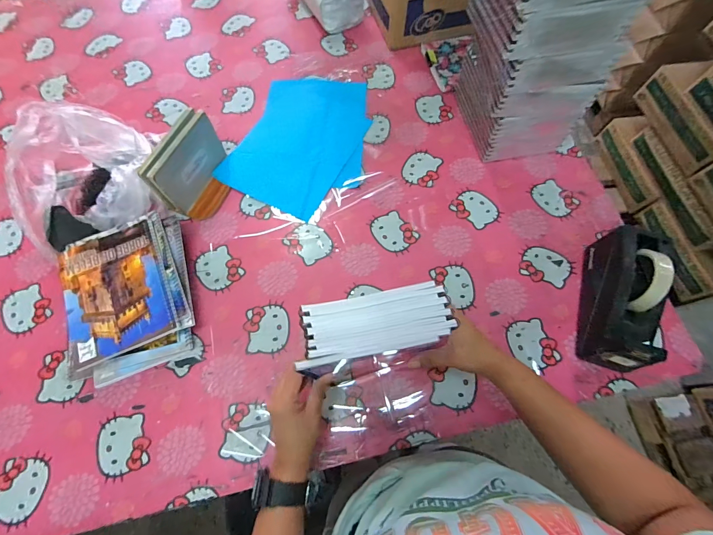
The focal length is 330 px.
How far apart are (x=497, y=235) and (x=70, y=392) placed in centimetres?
74.6

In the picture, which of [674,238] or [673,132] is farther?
[674,238]

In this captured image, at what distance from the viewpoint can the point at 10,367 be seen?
0.522 metres

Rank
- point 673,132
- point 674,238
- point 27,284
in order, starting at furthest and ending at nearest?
point 674,238, point 673,132, point 27,284

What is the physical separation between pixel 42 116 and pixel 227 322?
48.1cm

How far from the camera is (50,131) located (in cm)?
59.7

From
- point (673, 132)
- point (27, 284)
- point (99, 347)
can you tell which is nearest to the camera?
point (99, 347)

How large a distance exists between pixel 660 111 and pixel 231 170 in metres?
1.518

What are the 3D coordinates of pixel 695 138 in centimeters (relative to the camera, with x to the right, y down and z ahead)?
(116.4, -44.4, 113.3)

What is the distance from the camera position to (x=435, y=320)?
348 millimetres

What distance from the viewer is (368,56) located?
30.19 inches

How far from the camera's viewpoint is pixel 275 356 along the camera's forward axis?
52.6cm

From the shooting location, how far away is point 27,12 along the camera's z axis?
832 millimetres

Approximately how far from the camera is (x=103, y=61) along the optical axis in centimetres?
76.6

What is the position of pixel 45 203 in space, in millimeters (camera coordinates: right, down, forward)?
(-548, -113, 582)

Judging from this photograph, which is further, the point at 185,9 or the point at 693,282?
the point at 693,282

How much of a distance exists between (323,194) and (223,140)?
24.7cm

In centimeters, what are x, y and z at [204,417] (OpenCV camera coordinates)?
(-22.8, 22.5, 49.6)

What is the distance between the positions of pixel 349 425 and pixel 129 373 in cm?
34.9

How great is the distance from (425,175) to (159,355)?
1.842ft

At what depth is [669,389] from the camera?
1.110 meters

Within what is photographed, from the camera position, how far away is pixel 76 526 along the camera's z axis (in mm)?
445

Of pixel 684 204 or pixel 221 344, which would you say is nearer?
pixel 221 344
